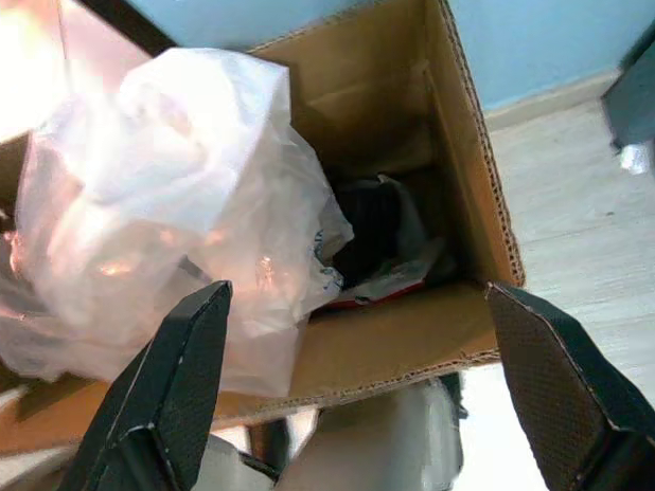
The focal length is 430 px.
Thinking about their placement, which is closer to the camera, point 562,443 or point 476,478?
point 562,443

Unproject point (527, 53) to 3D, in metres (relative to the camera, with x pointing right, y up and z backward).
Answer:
(0.255, 0.246, -0.544)

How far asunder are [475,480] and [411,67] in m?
0.553

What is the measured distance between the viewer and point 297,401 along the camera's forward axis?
0.253m

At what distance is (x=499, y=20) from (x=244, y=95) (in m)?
0.347

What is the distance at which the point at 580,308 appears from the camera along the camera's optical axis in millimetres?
602

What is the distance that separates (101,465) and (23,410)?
403mm

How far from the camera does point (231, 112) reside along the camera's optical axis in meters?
0.265

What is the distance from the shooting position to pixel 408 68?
0.358 metres

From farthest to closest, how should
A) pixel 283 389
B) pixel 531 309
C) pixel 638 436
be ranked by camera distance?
pixel 283 389 → pixel 531 309 → pixel 638 436

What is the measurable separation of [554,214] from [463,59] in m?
0.460

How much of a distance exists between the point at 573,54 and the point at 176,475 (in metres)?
0.678

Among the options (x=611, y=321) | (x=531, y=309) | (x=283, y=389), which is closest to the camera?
(x=531, y=309)

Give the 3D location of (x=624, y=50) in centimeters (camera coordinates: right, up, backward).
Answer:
(39.2, 25.8, -56.5)

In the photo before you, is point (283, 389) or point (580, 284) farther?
point (580, 284)

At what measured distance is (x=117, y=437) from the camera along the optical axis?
0.214 feet

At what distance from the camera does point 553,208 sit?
24.89 inches

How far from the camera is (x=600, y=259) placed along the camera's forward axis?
0.606 m

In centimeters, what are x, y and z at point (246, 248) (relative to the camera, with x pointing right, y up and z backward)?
(-5.4, -0.2, -28.7)

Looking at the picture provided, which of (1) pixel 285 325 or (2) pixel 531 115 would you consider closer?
(1) pixel 285 325

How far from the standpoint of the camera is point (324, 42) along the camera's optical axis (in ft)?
1.039

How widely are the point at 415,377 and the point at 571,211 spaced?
0.521 meters

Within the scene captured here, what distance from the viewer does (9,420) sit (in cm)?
36.1
